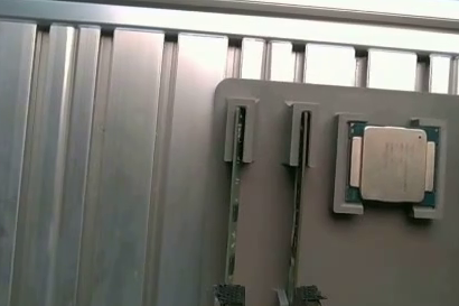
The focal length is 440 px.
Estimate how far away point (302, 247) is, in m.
0.262
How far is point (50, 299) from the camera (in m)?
0.263
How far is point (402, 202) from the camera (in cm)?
26.6
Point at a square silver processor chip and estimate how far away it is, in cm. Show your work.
Position in the image: (392, 150)
Edge pixels: (392, 202), (396, 128)
Size in the image = sqrt((396 - 392)**2 + (202 - 128)**2) = 74 px
Physical size ~ 4.2 cm
Distance = focal length * physical size / size in the image = 440 * 4.2 / 74 = 25.0 cm
